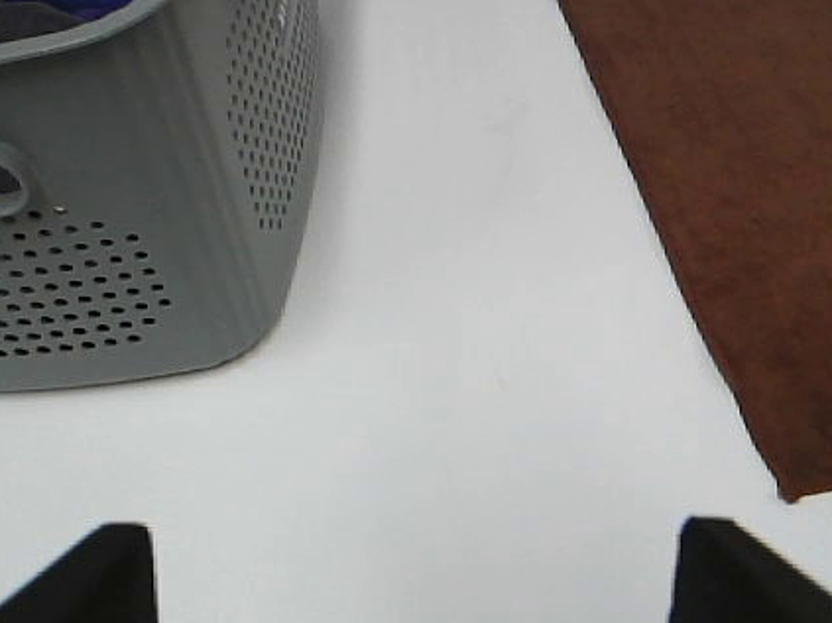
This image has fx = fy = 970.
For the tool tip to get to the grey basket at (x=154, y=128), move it 9.1 cm to the left, 1.5 cm up and 26.2 cm forward.
